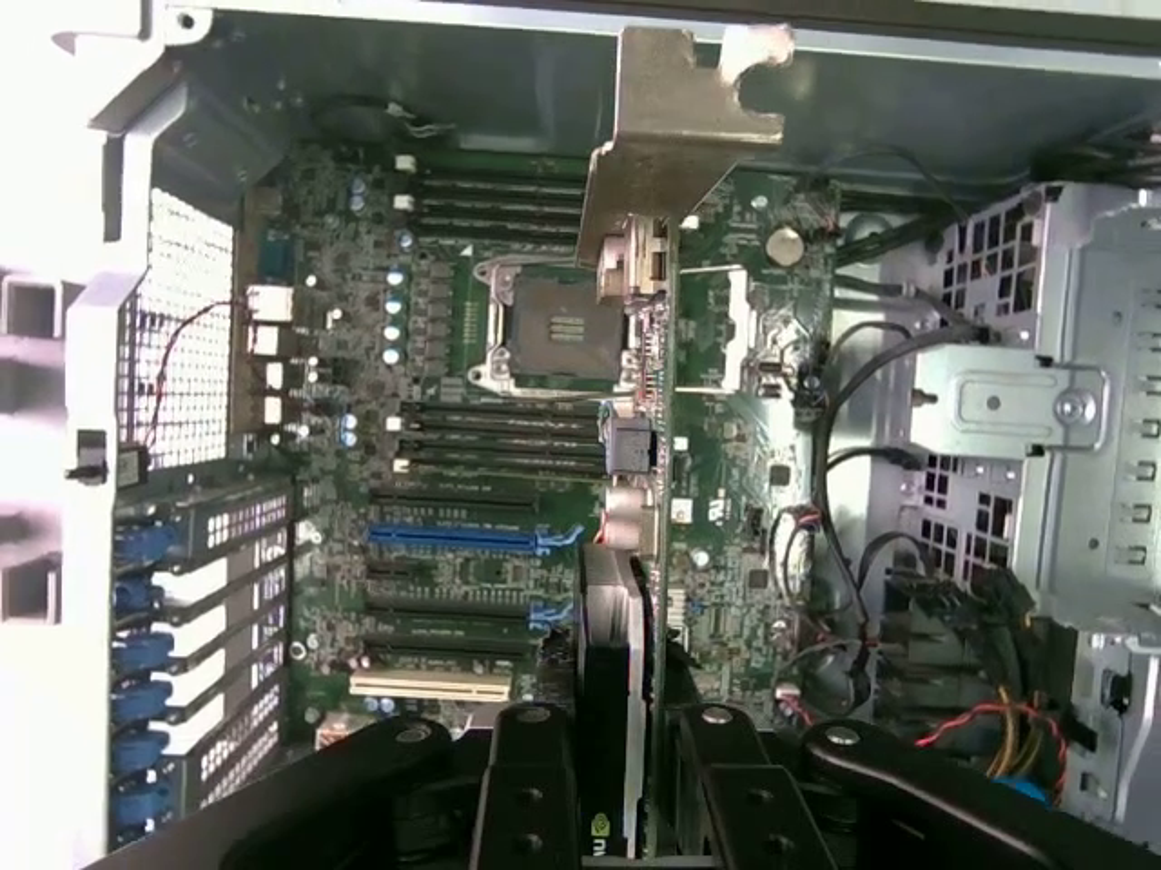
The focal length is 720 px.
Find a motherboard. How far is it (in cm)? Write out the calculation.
Location: (485, 415)
Edge pixels: (271, 444), (808, 444)
Span in pixels = 808 − 271 = 537 px
True span ≈ 29.0 cm
Depth = focal length × true span / span in pixels = 720 × 29.0 / 537 = 38.9 cm
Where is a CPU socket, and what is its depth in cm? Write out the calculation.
Location: (557, 345)
Edge pixels: (488, 326), (627, 336)
Span in pixels = √((627 − 488)² + (336 − 326)²) = 139 px
True span ≈ 7.4 cm
Depth = focal length × true span / span in pixels = 720 × 7.4 / 139 = 38.3 cm
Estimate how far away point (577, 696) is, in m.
0.123
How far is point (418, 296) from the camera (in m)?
0.382
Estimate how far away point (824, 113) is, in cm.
29.8
